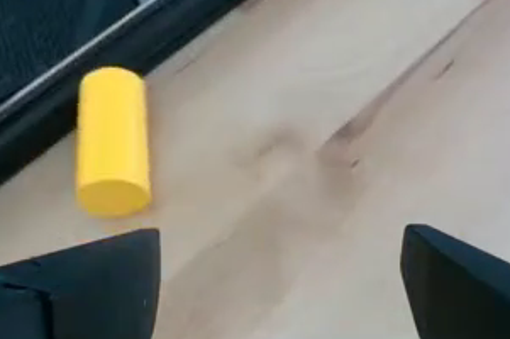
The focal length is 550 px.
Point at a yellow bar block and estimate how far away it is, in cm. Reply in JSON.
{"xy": [112, 105], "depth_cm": 24.6}
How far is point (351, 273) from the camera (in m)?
0.209
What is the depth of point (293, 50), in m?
0.276
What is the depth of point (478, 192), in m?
0.217
